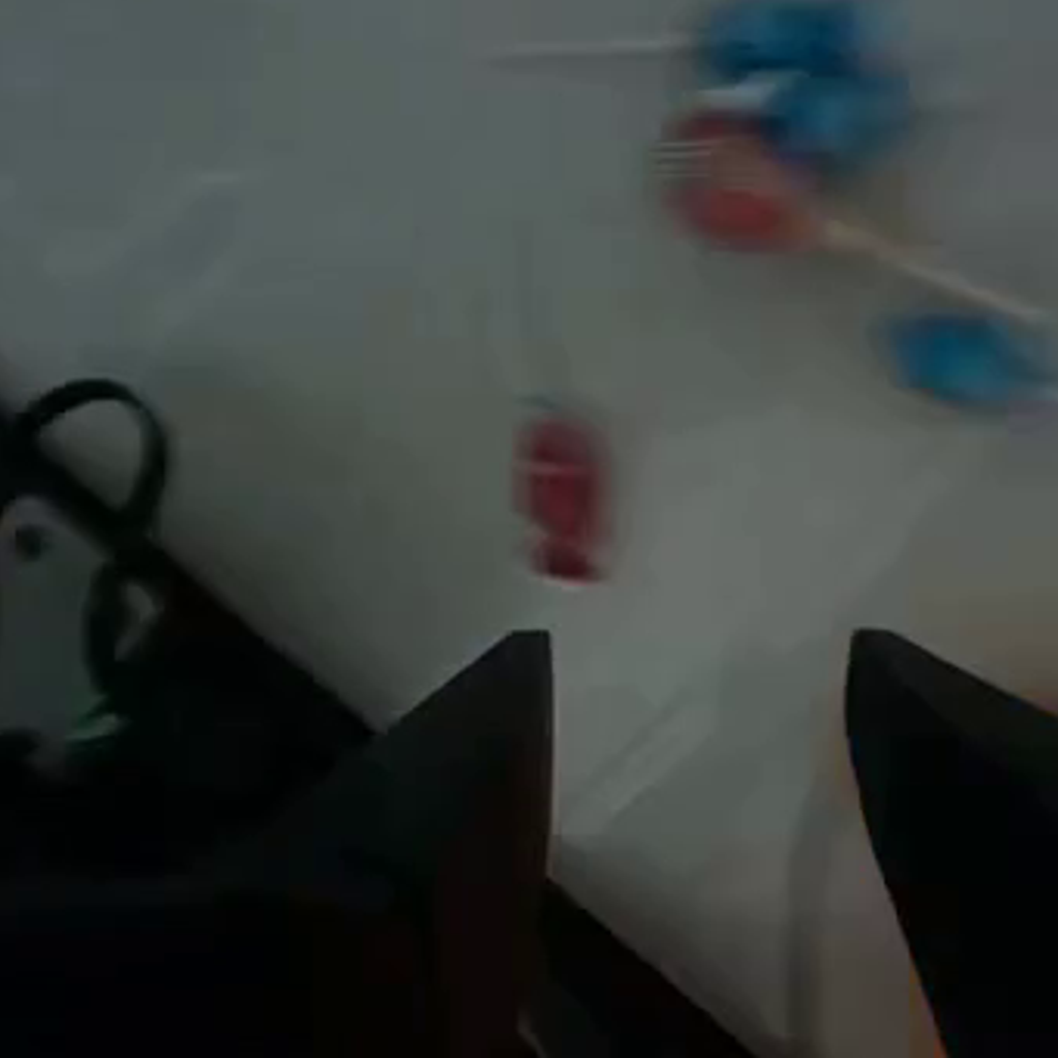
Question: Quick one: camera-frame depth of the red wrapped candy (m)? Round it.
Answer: 0.27

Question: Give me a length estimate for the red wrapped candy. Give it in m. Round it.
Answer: 0.05

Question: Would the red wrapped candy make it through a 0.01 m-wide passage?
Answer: No.

